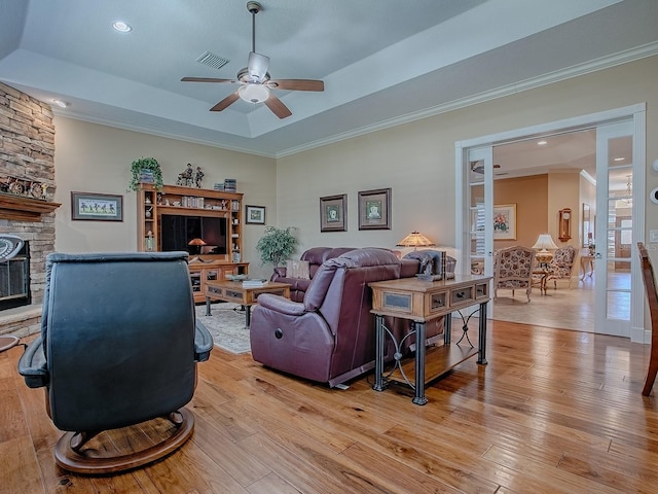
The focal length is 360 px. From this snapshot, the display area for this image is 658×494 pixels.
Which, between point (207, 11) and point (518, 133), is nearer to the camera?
point (207, 11)

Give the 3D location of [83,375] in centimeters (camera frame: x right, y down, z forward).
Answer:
(-108, 56, 159)

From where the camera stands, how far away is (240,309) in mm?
5477

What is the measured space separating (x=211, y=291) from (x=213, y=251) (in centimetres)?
188

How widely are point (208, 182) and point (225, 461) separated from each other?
19.2 ft

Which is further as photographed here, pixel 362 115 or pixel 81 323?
pixel 362 115

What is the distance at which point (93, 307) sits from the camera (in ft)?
5.23

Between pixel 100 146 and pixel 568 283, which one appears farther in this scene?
pixel 568 283

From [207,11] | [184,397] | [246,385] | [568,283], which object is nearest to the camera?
[184,397]

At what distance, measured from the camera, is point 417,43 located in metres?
4.12

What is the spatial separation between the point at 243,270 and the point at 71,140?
3.34m

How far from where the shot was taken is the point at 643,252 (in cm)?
241

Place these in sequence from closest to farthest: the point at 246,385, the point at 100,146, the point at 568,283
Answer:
the point at 246,385 < the point at 100,146 < the point at 568,283

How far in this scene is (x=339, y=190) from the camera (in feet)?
21.8

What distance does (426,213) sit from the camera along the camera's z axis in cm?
544

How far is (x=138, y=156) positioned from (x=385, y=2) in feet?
14.8

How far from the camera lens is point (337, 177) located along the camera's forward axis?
6688 millimetres

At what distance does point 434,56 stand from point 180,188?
4.45 meters

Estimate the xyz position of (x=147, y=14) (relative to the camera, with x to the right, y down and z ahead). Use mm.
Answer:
(-1827, -2334, 3641)

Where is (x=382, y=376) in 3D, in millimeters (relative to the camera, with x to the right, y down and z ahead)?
(399, 955, 2676)

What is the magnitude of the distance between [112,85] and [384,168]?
4.12m

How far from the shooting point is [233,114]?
639 centimetres

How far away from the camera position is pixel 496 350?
11.7 feet
